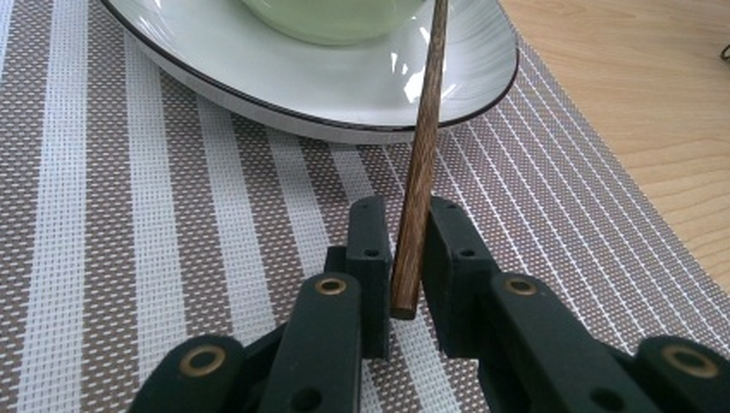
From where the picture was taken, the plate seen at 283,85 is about 147 mm away.
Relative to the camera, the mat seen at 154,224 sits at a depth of 109 mm.
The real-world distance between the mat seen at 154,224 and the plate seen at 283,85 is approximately 71 mm.
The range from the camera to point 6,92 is 117 mm.
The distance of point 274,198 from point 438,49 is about 75 mm.
